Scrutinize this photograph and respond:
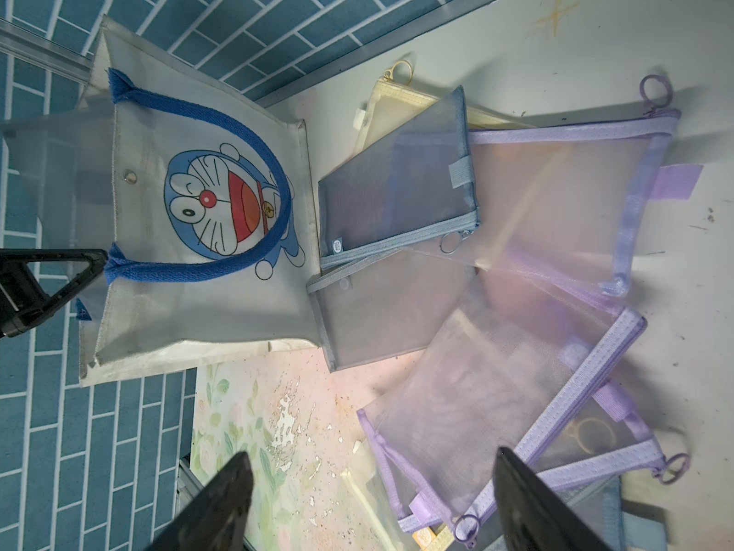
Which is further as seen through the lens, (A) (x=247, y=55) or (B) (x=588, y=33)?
(A) (x=247, y=55)

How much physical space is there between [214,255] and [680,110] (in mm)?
399

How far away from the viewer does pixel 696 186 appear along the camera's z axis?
0.209 m

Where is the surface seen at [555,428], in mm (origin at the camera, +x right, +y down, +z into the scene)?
(136, 103, 223)

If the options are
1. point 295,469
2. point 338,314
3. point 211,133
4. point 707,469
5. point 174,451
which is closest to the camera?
point 707,469

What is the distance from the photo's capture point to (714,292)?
20.1cm

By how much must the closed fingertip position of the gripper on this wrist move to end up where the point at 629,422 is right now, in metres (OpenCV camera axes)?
(0.173, 0.037, 0.109)

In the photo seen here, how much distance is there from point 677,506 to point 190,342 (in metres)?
0.400

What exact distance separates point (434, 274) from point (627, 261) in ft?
0.499

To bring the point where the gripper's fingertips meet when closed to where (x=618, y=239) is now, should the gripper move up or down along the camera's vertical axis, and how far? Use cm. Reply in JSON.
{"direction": "up", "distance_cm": 7.7}

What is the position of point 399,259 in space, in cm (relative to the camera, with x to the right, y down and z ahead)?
(3.7, -1.6, 34.9)

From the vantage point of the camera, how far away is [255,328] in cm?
35.0

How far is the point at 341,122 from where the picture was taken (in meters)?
0.421

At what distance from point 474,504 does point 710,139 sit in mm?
293

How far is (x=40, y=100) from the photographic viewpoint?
0.491 metres

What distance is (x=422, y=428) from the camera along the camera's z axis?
29.2cm

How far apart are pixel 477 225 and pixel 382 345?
0.551 ft

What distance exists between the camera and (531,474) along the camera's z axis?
0.080 m

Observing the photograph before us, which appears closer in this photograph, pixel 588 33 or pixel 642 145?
pixel 642 145

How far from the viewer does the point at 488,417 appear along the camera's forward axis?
10.50 inches

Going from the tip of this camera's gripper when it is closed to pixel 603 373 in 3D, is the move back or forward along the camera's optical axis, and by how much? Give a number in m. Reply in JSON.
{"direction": "forward", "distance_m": 0.117}

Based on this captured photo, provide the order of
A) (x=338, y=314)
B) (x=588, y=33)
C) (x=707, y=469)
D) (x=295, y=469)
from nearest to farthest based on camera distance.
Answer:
1. (x=707, y=469)
2. (x=588, y=33)
3. (x=338, y=314)
4. (x=295, y=469)

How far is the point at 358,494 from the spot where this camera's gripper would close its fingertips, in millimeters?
336

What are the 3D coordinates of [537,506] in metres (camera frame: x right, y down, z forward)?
(0.039, 0.049, 0.069)

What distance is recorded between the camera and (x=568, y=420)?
0.219 metres

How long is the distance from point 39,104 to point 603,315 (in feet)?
2.575

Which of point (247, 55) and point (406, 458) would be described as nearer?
point (406, 458)
